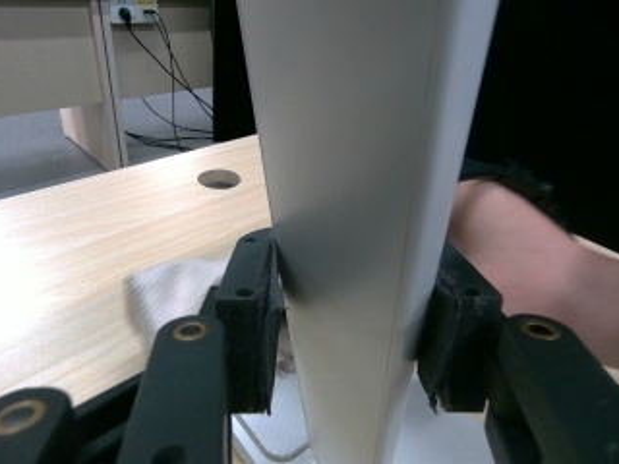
**Depth reading at point (602, 283)? Round it. Write numbers in words.**
seventeen centimetres

**I want to know how far point (159, 316) is from the camera. Round it. Write numbers in words.**
thirty centimetres

**Estimate the camera's range to point (289, 374). Round it. Write numbers in words.**
twenty-six centimetres

**Along the viewing direction, how far away is point (445, 306)? Round it. Write numbers in words.**
eight centimetres

**How far does the camera sit from point (109, 250)? Round it. Write numbers in words.**
thirty-seven centimetres

**Please determine how far apart point (289, 374) and point (445, 306) are. Round it. Write numbers in words.**
twenty centimetres

